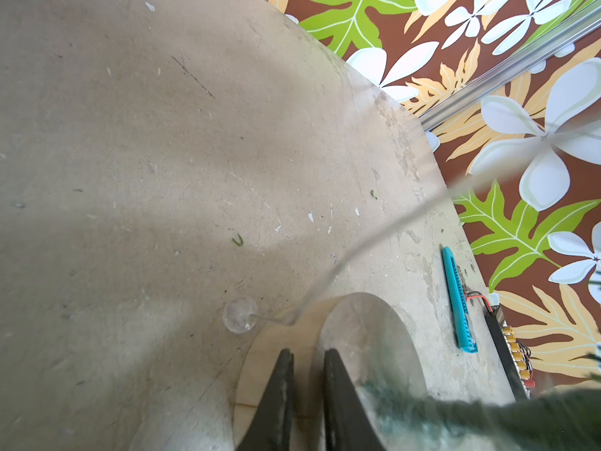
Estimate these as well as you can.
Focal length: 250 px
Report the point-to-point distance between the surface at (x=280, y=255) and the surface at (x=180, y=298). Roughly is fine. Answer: 66 mm
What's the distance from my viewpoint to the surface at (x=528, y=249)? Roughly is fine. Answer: 519 mm
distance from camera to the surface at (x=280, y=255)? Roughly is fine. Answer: 169 mm
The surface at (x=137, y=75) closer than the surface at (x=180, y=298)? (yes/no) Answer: No
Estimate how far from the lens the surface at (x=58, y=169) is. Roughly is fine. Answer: 105 mm
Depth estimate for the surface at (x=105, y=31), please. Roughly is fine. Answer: 138 mm
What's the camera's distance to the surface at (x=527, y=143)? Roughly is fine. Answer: 514 mm
